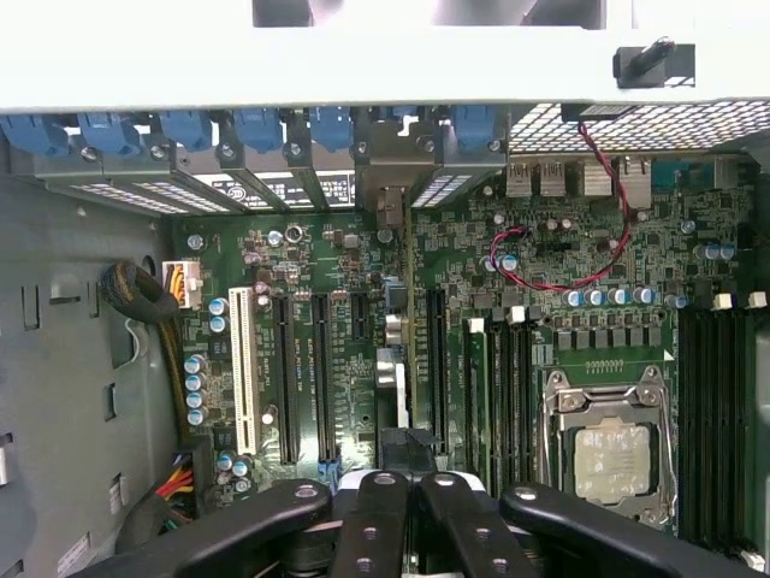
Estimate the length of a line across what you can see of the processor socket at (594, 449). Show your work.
Real size ≈ 7.6 cm
Endpoints: (540, 452), (671, 445)
Size in the image = √((671 - 540)² + (452 - 445)²) = 131 px
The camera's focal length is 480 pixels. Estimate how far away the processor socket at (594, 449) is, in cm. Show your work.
Depth = focal length × real size / size in the image = 480 × 7.6 / 131 = 27.8 cm
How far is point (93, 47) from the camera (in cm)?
10.0
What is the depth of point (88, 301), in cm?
18.1
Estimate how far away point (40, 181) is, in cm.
14.7
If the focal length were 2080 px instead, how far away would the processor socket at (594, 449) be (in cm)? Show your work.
Depth = focal length × real size / size in the image = 2080 × 7.6 / 131 = 120.7 cm
